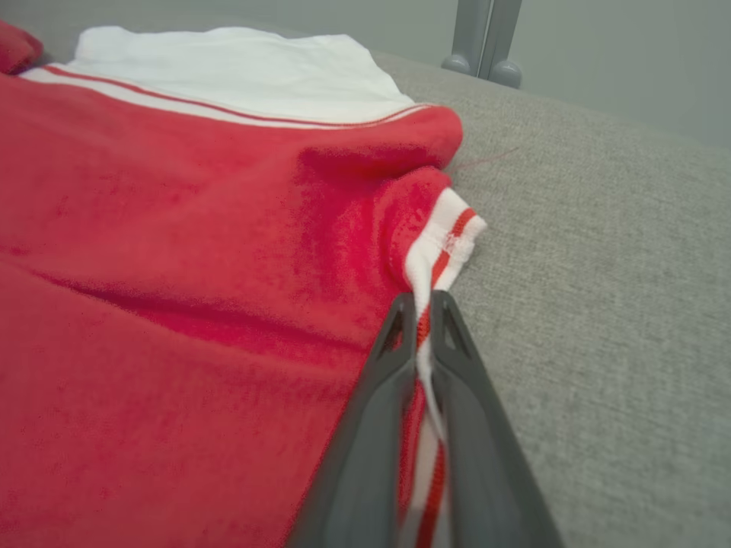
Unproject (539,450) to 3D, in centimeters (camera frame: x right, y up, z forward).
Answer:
(4.1, -4.2, 8.4)

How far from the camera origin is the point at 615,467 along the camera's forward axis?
0.08m

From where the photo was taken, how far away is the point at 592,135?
0.573ft

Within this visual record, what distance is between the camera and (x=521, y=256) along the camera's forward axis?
11.9cm

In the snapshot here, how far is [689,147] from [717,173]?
0.02 meters

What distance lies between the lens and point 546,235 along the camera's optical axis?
0.413 ft

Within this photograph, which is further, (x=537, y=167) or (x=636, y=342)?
(x=537, y=167)

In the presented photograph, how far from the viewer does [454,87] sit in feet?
0.65

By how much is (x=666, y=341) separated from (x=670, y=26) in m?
0.44

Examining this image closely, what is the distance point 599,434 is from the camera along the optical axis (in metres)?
0.09

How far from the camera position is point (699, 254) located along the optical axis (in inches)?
4.88

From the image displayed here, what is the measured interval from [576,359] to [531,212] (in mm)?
59

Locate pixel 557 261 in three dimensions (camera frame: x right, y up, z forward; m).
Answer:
(0.064, 0.004, 0.119)

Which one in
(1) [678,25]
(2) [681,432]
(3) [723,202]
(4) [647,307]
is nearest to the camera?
(2) [681,432]

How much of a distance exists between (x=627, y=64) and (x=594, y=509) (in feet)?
1.61

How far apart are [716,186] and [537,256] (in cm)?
11.5

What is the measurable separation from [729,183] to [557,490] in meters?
0.18

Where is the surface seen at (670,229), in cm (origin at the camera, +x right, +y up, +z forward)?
(11.8, 1.7, 13.2)

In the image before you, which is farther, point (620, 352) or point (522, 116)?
point (522, 116)

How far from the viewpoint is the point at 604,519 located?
0.07 metres

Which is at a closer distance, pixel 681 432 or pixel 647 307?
pixel 681 432

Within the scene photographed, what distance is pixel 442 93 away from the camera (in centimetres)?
19.5

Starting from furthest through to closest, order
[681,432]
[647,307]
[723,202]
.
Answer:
[723,202] > [647,307] > [681,432]
